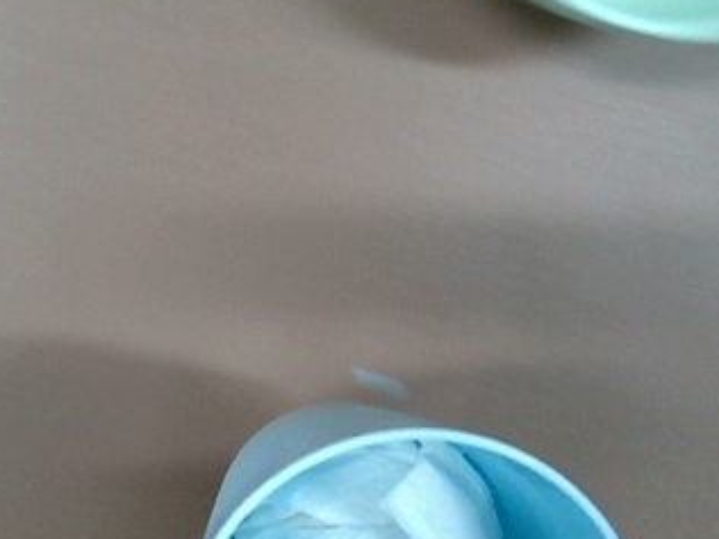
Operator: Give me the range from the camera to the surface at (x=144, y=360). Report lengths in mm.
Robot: Its depth is about 244 millimeters.
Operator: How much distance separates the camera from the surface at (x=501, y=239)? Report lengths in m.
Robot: The surface at (x=501, y=239) sits about 0.263 meters away.
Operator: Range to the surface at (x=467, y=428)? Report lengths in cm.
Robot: About 26.8 centimeters.
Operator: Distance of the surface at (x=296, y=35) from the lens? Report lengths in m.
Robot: It's roughly 0.243 meters from the lens.
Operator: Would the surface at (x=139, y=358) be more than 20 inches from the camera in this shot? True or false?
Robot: false
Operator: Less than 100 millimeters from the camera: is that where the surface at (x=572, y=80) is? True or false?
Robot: false
